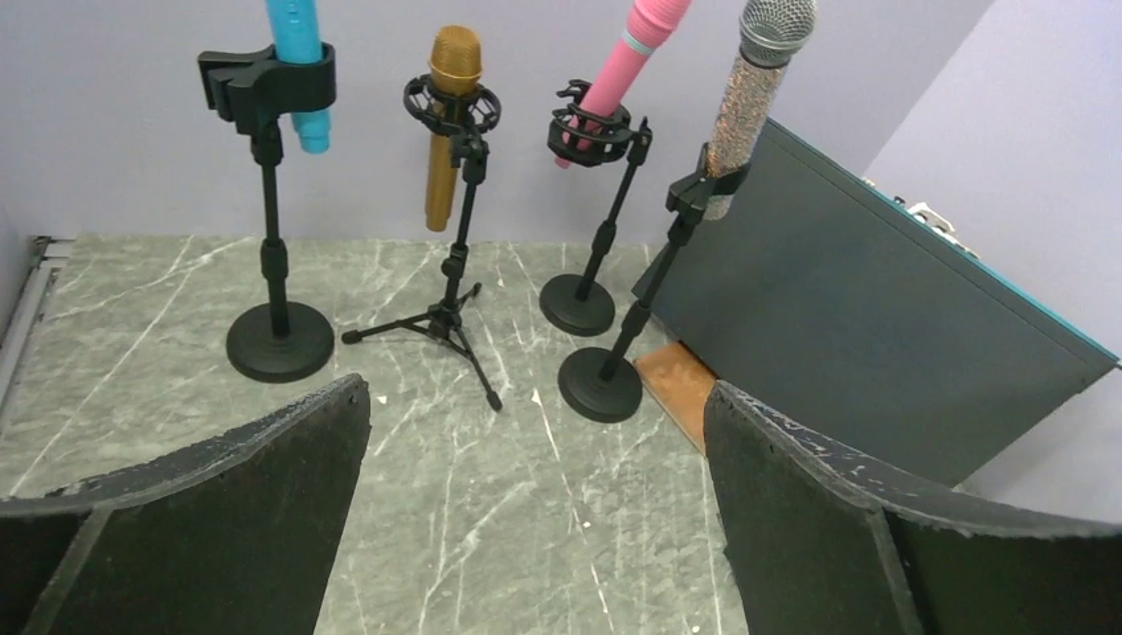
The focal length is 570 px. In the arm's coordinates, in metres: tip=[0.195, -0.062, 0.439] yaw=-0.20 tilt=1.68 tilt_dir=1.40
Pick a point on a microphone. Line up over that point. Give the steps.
Microphone: at (290, 36)
Where the gripper would land: below the image
Gap right in the image: about -0.180 m
Gap up in the image: about 0.342 m
Image right, in the arm's axes = (cos(yaw), sin(yaw)) = (cos(-0.20), sin(-0.20)) = (0.980, -0.199)
Image up, in the arm's axes = (-sin(yaw), cos(yaw)) = (0.199, 0.980)
Move = gap right * image right + gap up * image up = -0.180 * (0.980, -0.199) + 0.342 * (0.199, 0.980) = (-0.108, 0.371) m
Goal = tip + move = (0.195, -0.062) + (-0.108, 0.371) = (0.087, 0.309) m
Distance to move = sqrt((-0.108)^2 + 0.371^2) = 0.386 m
Lined up before moving (within 0.02 m)? 0.386 >= 0.02, so no
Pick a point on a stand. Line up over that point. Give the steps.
Stand: at (258, 86)
Where the gripper would land: below the image
Gap right in the image: about -0.193 m
Gap up in the image: about 0.311 m
Image right, in the arm's axes = (cos(yaw), sin(yaw)) = (cos(-0.20), sin(-0.20)) = (0.980, -0.199)
Image up, in the arm's axes = (-sin(yaw), cos(yaw)) = (0.199, 0.980)
Move = gap right * image right + gap up * image up = -0.193 * (0.980, -0.199) + 0.311 * (0.199, 0.980) = (-0.127, 0.343) m
Goal = tip + move = (0.195, -0.062) + (-0.127, 0.343) = (0.068, 0.281) m
Distance to move = sqrt((-0.127)^2 + 0.343^2) = 0.366 m
Lined up before moving (within 0.02 m)? 0.366 >= 0.02, so no
